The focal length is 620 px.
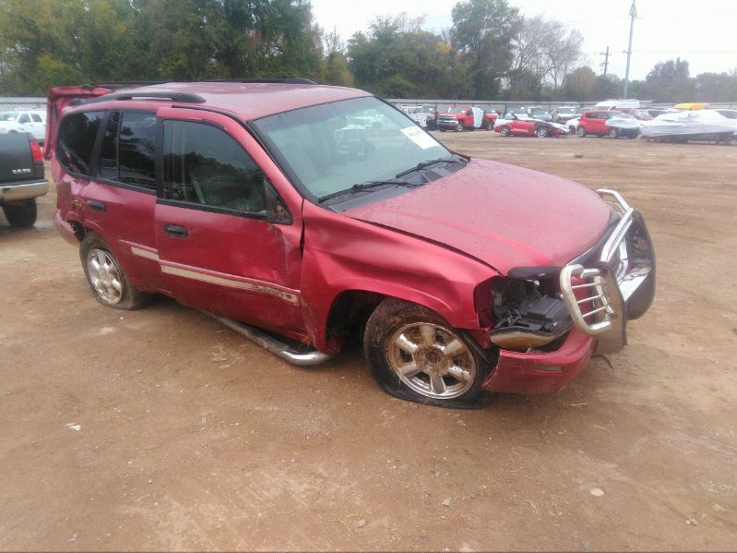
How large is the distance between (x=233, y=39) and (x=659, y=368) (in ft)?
122

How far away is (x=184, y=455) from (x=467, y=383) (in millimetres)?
1578

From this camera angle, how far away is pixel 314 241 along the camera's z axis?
354 centimetres

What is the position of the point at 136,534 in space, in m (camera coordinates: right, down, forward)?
(-1.03, 1.14, 2.73)

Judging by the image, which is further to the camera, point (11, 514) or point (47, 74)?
point (47, 74)

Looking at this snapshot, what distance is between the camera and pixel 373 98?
15.8 feet

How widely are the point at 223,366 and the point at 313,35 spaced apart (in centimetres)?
4010

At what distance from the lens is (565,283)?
2.85 metres

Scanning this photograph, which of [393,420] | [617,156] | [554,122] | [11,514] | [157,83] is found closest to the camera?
[11,514]

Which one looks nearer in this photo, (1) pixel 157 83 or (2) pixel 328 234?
(2) pixel 328 234

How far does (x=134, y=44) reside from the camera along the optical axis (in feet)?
123

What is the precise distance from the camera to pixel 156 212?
4.28 m

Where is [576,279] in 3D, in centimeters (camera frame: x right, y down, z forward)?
(105, 1, 312)

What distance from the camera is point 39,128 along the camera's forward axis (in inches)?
946

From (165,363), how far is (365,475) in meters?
1.96

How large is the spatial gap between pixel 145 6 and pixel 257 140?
39333 mm

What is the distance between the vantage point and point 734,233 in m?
7.77

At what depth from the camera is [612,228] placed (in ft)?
12.5

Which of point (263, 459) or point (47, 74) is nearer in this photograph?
point (263, 459)

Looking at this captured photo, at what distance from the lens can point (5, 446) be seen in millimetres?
3433

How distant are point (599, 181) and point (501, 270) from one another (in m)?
11.3

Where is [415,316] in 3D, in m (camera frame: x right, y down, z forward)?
(0.26, 0.22, 3.36)

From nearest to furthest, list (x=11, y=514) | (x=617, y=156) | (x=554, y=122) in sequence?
1. (x=11, y=514)
2. (x=617, y=156)
3. (x=554, y=122)
